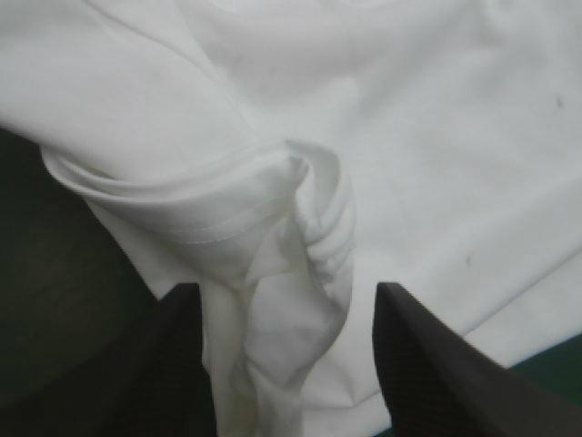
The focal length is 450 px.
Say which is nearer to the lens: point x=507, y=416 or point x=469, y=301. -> point x=507, y=416
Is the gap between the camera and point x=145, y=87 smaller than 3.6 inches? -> no
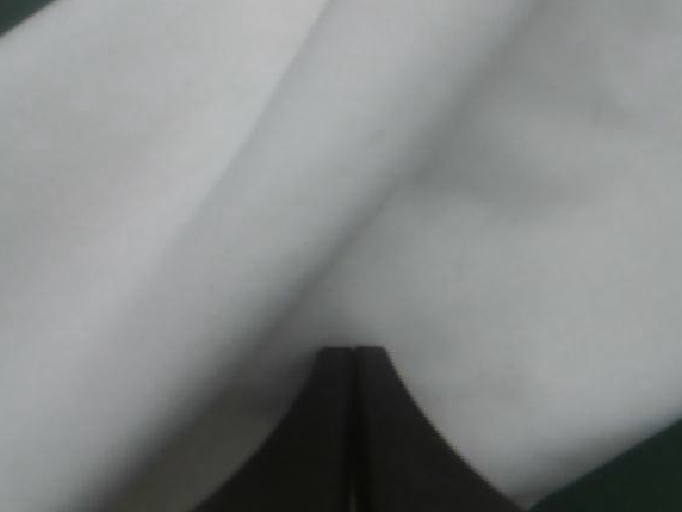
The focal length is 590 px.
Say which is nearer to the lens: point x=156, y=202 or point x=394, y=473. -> point x=394, y=473
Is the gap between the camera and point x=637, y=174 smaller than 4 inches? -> no
